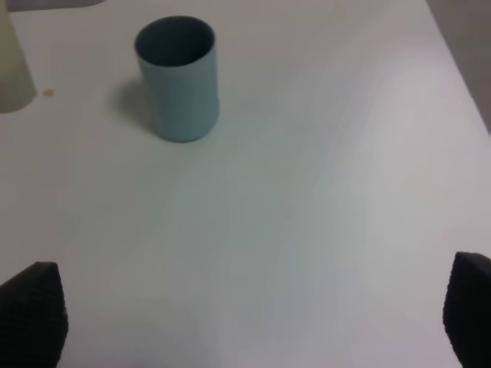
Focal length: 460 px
Prompt: Is the teal cup less than 700 millimeters from the gripper's fingertips?
1. No
2. Yes
Response: 2

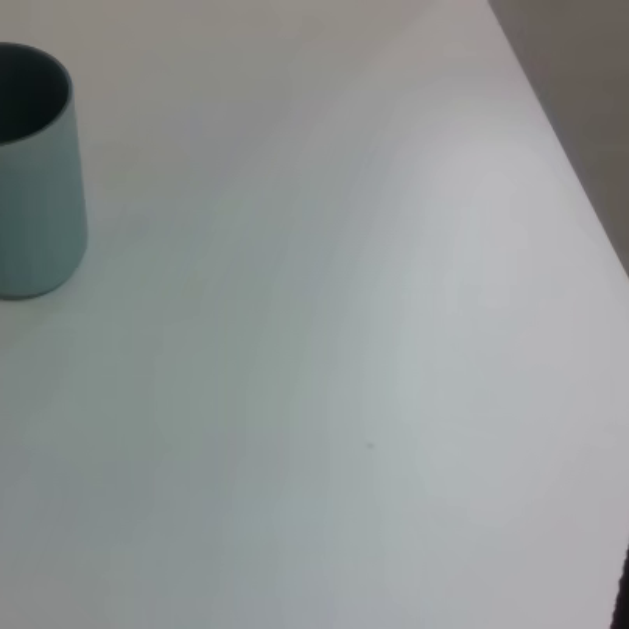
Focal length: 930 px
Prompt: Is the teal cup less than 700 millimeters from the gripper's fingertips?
1. Yes
2. No
Response: 1

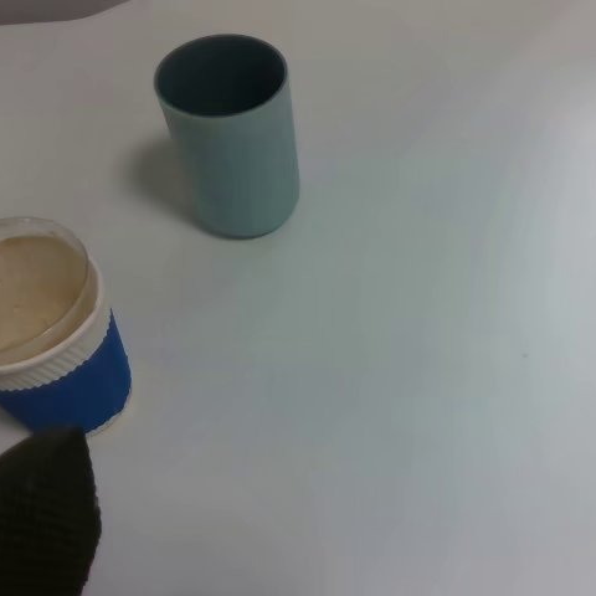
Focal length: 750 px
Prompt: Is the teal blue-green plastic cup less than 230 millimeters from the gripper's fingertips?
1. Yes
2. No
Response: 2

